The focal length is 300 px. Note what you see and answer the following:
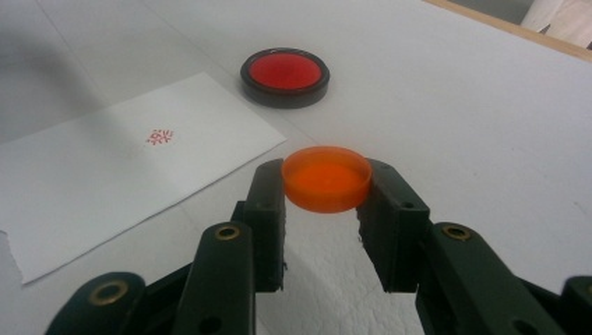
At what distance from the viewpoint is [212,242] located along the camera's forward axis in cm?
6.5

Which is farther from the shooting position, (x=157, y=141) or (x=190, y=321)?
(x=157, y=141)

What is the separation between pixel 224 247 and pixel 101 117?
191 mm

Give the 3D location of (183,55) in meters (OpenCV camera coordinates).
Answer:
(-0.099, -0.099, 0.266)

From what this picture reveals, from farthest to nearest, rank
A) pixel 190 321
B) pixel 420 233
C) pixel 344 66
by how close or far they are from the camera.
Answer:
1. pixel 344 66
2. pixel 420 233
3. pixel 190 321

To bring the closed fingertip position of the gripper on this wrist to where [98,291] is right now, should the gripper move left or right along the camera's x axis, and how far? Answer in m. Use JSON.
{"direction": "left", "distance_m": 0.045}

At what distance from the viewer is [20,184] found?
164mm

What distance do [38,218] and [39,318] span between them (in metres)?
0.053

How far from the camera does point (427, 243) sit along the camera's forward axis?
0.068m

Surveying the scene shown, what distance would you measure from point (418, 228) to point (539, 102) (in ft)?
0.828

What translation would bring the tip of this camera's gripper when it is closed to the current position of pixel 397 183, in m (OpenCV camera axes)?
(0.019, -0.002, -0.029)

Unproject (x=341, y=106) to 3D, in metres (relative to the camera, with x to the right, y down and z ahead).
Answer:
(0.034, -0.045, 0.227)

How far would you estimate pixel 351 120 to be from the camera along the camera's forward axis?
0.217m

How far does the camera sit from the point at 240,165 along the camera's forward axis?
182mm

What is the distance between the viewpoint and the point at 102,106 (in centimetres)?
21.3

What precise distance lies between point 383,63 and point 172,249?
0.232 m

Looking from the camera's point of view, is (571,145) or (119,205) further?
(571,145)

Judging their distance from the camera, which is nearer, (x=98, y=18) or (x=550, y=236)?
(x=550, y=236)

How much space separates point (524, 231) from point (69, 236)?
0.232 metres

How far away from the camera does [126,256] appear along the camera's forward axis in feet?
0.461

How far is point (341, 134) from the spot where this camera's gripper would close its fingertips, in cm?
10.0

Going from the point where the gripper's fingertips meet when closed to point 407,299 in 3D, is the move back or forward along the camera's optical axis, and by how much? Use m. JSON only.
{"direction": "forward", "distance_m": 0.021}

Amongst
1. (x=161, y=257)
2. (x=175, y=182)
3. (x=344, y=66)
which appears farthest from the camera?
(x=344, y=66)

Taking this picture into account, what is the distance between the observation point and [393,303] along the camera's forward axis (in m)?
0.132

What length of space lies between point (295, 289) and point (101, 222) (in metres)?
0.102

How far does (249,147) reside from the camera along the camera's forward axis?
0.193 m

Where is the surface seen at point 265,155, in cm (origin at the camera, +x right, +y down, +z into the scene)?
(-1.8, -0.7, 18.9)
